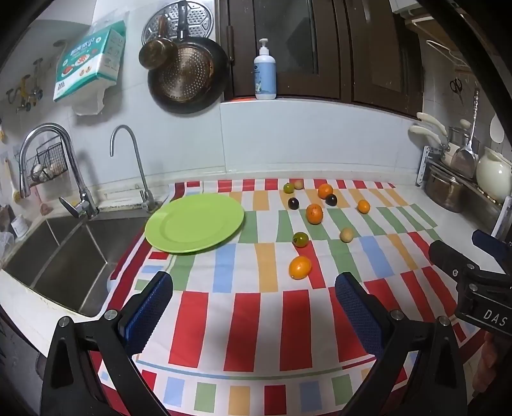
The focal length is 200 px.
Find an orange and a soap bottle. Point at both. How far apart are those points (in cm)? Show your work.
Orange: pixel (313, 211), depth ≈ 38.7 cm
Soap bottle: pixel (264, 62), depth ≈ 40.3 cm
Gap across the image ≈ 41.0 cm
Depth gap = 40.3 - 38.7 = 1.6 cm
Distance = √(gap across the image² + depth gap²) = √(41.0² + 1.6²) = 41.0 cm
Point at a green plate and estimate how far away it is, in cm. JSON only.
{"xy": [194, 223], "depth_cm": 41.9}
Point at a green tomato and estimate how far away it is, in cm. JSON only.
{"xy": [301, 239], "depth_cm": 33.7}
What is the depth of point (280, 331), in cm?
21.6
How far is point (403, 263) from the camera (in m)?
0.282
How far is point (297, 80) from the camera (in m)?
0.483
